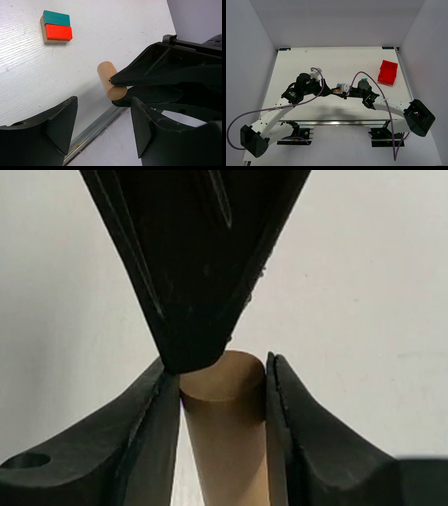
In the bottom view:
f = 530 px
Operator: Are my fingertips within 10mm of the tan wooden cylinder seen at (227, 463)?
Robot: No
